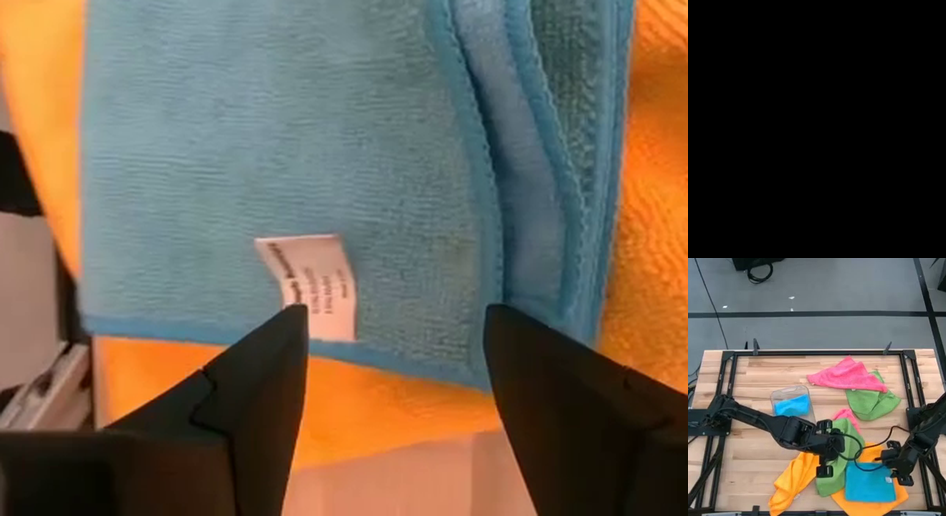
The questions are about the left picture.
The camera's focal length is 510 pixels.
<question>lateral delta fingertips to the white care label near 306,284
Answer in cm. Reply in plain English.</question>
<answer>Measured sideways from the fingers, the position of the white care label near 306,284 is 2.3 centimeters left.</answer>
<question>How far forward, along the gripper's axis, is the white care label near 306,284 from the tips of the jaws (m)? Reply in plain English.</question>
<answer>For the fingertips to be even with the white care label near 306,284, the arm must advance 0.025 meters.</answer>
